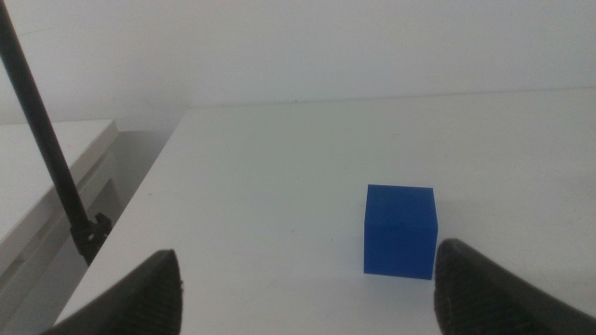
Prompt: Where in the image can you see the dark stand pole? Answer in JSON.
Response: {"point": [50, 159]}

